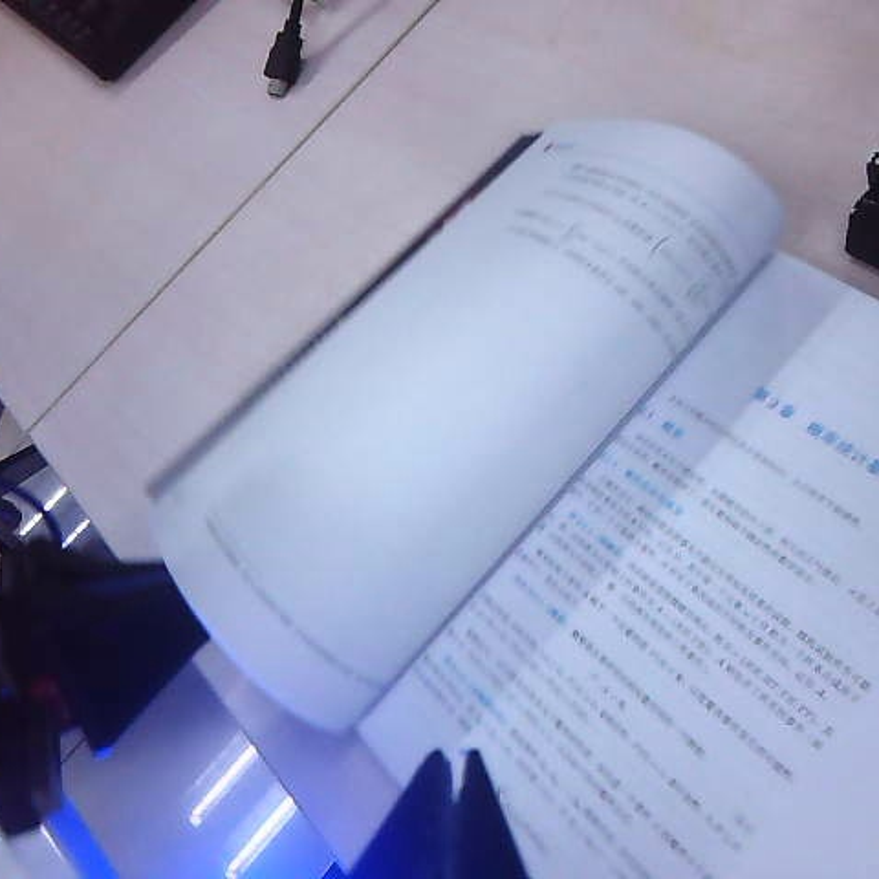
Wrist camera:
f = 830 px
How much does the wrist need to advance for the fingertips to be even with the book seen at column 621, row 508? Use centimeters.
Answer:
20.0
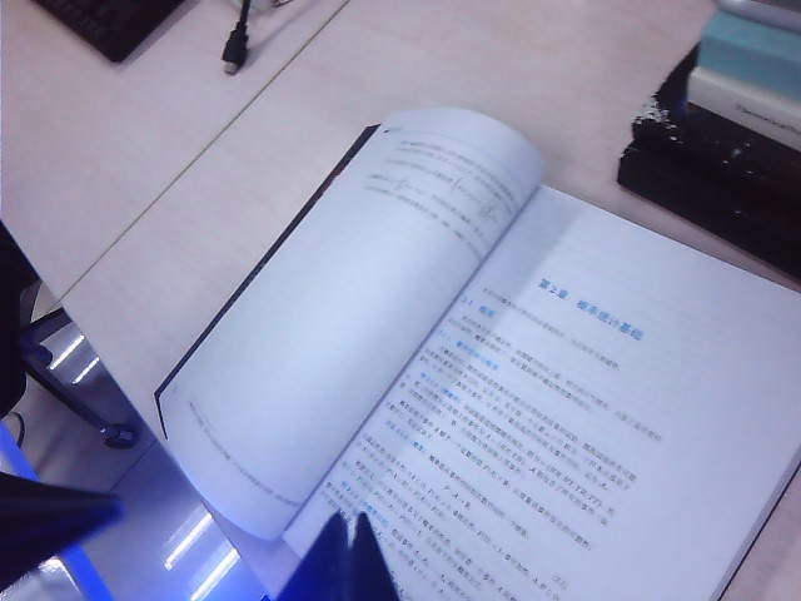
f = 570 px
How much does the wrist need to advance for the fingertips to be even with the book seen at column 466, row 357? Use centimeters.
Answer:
19.7
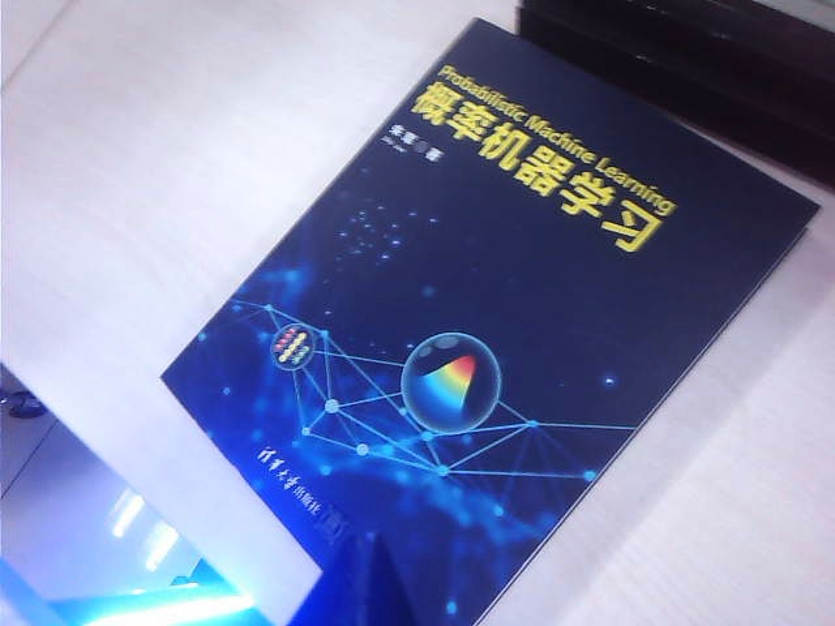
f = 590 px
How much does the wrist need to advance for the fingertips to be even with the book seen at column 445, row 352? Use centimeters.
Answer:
16.7
